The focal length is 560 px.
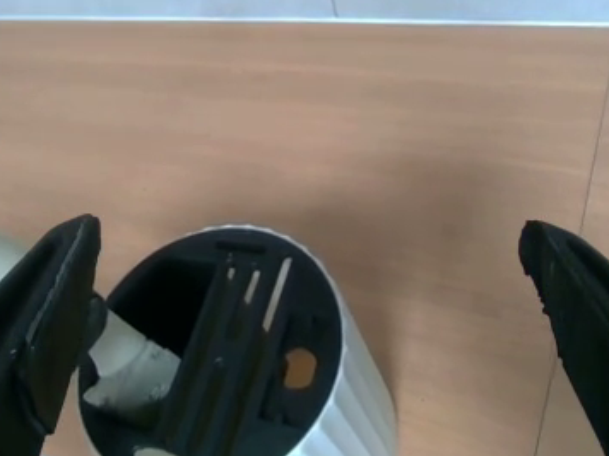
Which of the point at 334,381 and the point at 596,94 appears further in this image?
the point at 596,94

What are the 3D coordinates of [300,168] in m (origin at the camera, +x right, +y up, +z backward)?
(-0.006, 0.062, -0.590)

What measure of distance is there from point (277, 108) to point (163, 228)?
195 mm

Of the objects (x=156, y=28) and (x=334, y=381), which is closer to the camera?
(x=334, y=381)

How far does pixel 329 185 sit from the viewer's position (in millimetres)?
565

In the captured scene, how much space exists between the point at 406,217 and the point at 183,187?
0.250 m

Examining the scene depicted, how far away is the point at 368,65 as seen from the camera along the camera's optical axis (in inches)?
25.84

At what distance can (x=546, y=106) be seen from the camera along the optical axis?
0.553 meters

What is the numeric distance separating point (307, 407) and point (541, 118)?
1.346ft

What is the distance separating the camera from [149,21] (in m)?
0.809

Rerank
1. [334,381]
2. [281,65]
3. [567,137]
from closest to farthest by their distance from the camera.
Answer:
[334,381] → [567,137] → [281,65]

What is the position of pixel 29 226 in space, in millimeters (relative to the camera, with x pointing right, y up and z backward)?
(-328, 2, -645)

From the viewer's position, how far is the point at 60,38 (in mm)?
870

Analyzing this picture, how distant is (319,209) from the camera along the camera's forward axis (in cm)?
55.0

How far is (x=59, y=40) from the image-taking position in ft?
2.843

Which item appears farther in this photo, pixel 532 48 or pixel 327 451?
pixel 532 48

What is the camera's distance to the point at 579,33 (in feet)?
1.919

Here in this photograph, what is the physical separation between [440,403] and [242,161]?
1.096 feet

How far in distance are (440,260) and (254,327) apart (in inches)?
9.93

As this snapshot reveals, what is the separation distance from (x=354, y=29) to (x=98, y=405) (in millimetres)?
557

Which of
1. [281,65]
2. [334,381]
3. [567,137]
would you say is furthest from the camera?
[281,65]

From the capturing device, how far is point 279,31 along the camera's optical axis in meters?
0.730

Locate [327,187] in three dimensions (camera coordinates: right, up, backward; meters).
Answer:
(0.021, 0.040, -0.564)
